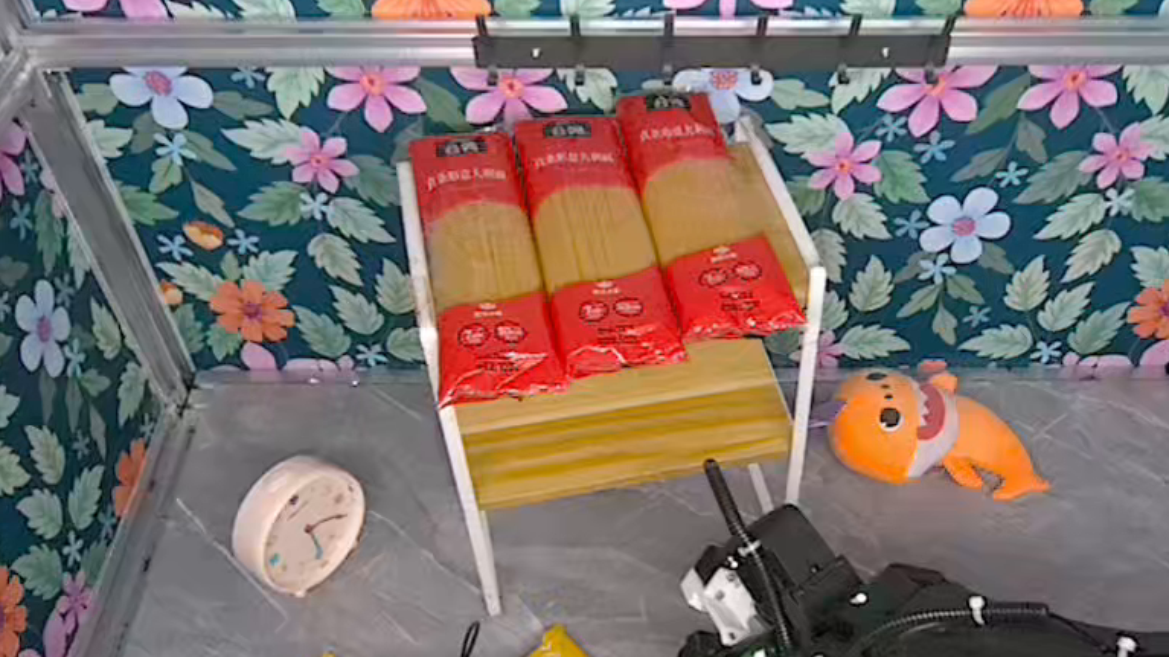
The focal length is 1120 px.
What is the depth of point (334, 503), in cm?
104.7
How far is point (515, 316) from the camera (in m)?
0.779
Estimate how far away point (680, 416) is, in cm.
98.9
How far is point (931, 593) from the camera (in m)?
0.685
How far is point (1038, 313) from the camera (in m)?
1.209
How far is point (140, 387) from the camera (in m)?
1.235
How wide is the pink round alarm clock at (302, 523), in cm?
13.8
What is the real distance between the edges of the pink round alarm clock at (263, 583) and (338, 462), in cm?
12.7
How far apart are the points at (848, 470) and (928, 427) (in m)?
0.089
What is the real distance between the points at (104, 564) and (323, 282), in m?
0.366
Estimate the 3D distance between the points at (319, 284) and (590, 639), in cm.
48.1
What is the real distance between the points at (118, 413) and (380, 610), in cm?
38.8
